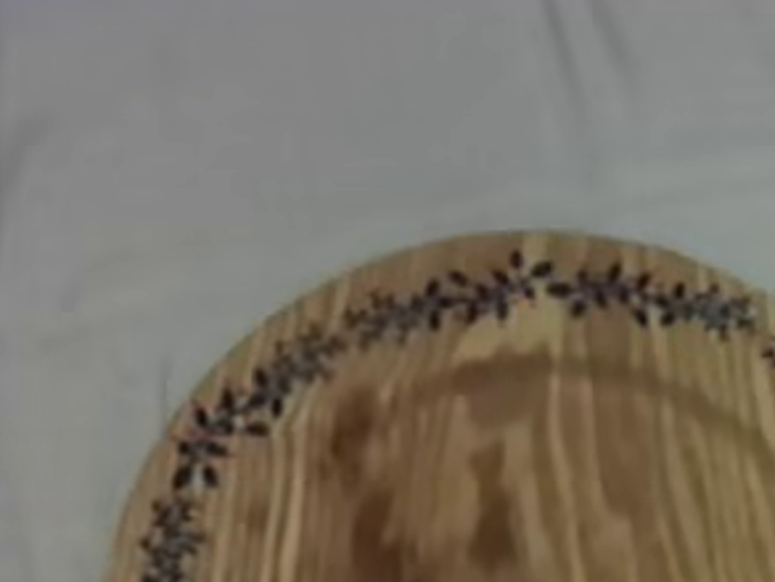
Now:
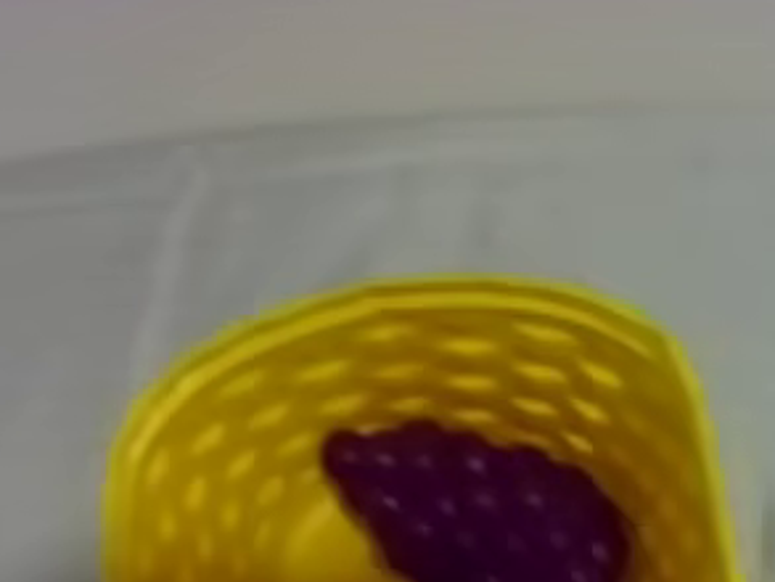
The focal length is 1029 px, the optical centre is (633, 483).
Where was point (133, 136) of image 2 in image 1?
out of view
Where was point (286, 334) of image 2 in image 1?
out of view
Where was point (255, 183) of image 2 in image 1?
out of view
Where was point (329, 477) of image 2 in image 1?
out of view
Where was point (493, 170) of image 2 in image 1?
out of view
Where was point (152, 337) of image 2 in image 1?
out of view
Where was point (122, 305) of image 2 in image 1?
out of view
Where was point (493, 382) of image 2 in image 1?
out of view
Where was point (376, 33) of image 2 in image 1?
out of view
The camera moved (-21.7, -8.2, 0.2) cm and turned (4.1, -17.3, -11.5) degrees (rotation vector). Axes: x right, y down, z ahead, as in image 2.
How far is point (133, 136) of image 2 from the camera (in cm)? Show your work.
In image 1: out of view, so can't triangulate
Depth by eye: about 48.2 cm
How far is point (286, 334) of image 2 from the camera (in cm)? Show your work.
In image 1: out of view, so can't triangulate
Depth by eye: about 32.6 cm
